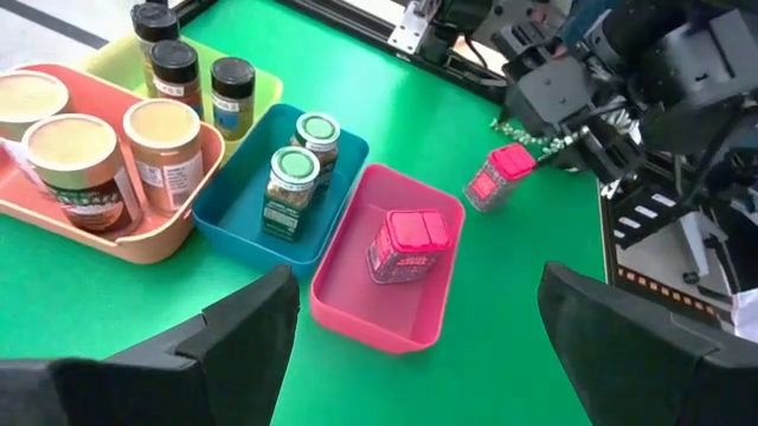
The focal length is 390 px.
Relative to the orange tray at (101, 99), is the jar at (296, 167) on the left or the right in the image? right
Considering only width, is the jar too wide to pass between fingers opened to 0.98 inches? yes
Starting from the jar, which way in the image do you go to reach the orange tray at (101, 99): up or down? up
